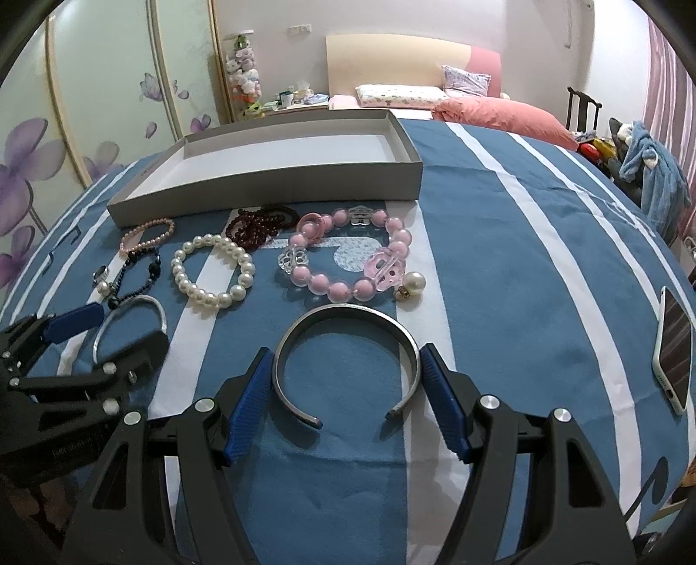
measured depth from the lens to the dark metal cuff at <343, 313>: 6 inches
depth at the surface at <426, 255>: 7 inches
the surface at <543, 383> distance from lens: 4 inches
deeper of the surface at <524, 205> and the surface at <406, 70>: the surface at <406, 70>
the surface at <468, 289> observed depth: 6 inches
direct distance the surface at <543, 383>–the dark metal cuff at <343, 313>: 5 inches
